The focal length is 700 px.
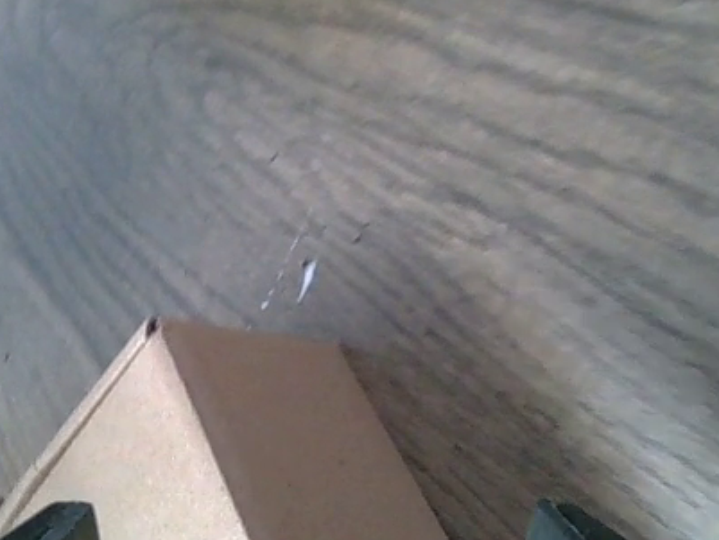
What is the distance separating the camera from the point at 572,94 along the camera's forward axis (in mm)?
157

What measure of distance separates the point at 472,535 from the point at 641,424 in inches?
1.76

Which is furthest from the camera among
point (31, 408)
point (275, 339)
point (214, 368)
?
point (31, 408)

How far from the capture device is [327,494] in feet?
0.45

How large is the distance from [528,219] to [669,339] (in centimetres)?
3.9

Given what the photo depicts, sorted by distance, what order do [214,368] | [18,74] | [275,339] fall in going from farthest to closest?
[18,74] > [275,339] > [214,368]

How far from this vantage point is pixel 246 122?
0.23 meters

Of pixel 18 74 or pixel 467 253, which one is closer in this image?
pixel 467 253

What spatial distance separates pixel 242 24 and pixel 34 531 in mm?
196

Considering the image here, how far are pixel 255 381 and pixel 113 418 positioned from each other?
0.102ft

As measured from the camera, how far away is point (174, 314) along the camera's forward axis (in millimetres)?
235

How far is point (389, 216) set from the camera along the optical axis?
0.18m

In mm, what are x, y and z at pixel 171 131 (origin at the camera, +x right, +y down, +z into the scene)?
(-69, -51, 253)

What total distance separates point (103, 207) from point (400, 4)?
0.15m

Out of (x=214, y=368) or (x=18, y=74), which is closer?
(x=214, y=368)

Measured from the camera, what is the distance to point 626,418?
139 mm

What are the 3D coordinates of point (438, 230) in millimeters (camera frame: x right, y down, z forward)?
(19, -10, 174)

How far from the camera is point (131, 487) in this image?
0.449 ft

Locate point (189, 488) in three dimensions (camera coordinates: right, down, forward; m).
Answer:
(-0.031, 0.040, 0.126)

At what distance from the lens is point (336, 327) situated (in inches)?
7.46

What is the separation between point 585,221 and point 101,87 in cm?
22.2

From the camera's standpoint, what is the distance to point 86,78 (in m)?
0.30

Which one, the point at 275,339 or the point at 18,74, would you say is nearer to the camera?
the point at 275,339
